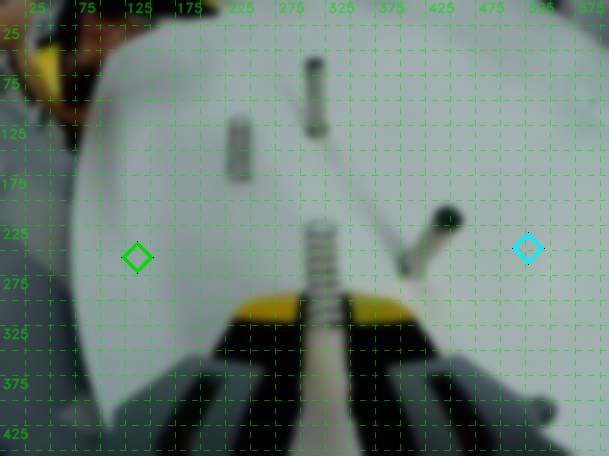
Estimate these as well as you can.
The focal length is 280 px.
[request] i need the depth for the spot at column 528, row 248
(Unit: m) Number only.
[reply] 0.142
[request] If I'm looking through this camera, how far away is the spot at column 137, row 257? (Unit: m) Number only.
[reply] 0.154
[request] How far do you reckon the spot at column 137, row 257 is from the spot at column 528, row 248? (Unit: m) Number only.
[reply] 0.250
